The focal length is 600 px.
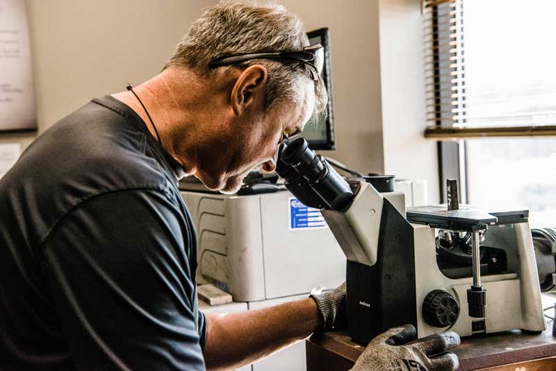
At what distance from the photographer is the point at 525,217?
1.23m

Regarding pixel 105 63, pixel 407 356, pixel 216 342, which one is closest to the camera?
pixel 407 356

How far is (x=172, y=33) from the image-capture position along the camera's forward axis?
308 centimetres

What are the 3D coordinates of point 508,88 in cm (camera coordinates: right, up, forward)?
(77, 32, 199)

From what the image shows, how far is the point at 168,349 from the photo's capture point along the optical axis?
85 centimetres

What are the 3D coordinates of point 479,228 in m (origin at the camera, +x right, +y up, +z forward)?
(0.38, -0.08, 1.13)

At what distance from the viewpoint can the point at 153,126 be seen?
1036mm

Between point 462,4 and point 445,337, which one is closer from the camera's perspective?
point 445,337

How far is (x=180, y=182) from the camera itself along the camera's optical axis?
7.24ft

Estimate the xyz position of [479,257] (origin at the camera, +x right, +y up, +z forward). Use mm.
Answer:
(417, -149, 1240)

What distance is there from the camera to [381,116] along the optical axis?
7.07 ft

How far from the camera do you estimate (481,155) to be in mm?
2197

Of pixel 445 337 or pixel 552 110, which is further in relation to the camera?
pixel 552 110

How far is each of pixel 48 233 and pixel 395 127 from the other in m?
1.56

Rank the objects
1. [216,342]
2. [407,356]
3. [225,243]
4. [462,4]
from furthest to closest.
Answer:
1. [462,4]
2. [225,243]
3. [216,342]
4. [407,356]

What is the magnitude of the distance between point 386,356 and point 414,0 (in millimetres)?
1508

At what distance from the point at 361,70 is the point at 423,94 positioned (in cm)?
25

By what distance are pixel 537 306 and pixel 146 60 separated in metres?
2.33

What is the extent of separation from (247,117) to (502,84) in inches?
48.7

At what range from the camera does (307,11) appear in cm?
253

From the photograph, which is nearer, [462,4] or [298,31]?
[298,31]

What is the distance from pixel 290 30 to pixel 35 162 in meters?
0.50

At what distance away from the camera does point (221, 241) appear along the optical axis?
1.83 metres
